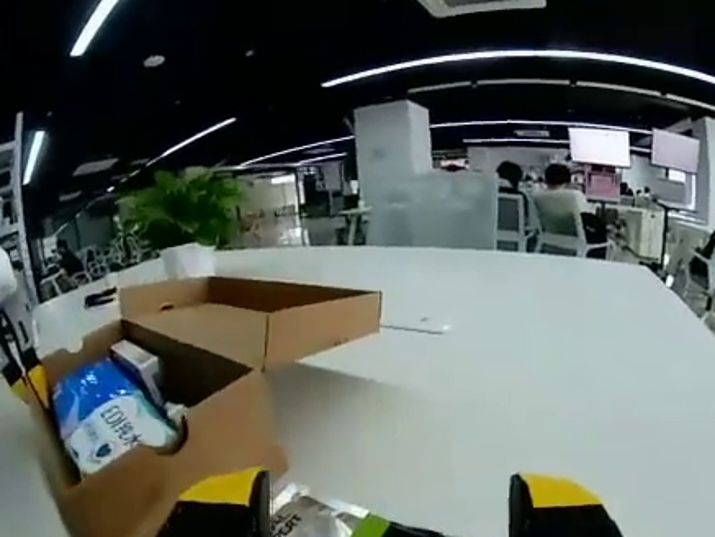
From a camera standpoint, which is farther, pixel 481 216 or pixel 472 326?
pixel 481 216

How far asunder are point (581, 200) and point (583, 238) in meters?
0.27

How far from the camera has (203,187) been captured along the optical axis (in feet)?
2.65

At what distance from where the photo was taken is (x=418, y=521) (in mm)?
168

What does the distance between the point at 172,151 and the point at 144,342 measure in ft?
18.82

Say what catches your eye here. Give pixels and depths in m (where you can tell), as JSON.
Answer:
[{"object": "white table", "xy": [594, 397], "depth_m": 0.256}, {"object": "open shoe box", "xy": [177, 413]}]

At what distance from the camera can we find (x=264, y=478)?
94 mm

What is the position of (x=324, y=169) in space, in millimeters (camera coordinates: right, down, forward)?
(-543, -1639, 5505)

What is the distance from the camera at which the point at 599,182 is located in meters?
2.59

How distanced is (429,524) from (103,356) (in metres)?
0.41

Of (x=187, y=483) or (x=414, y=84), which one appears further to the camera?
(x=414, y=84)

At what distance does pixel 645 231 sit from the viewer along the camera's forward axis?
10.525ft

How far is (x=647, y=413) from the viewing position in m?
0.21

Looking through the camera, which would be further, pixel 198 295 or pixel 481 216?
pixel 481 216

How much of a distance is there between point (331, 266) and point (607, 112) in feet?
18.28

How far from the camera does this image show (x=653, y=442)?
0.580 feet

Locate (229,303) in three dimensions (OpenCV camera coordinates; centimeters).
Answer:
(-18.2, 4.6, 46.5)

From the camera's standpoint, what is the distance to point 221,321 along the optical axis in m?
0.36
